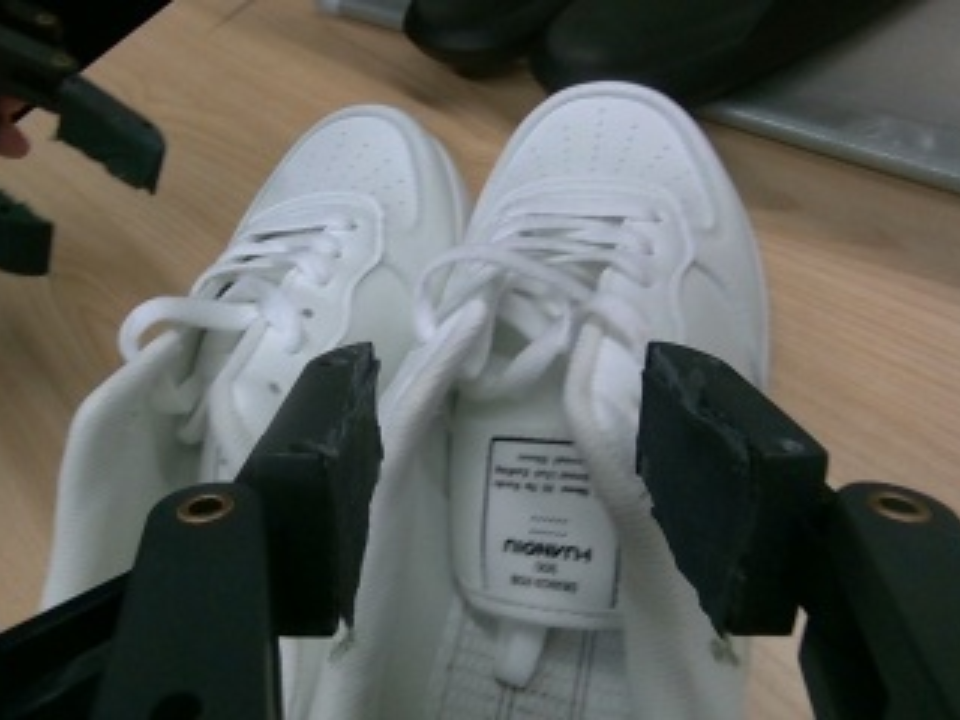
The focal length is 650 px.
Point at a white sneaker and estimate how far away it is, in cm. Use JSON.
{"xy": [355, 217], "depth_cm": 21.9}
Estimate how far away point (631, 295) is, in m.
0.16
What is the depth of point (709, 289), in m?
0.18
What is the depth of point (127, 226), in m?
0.36
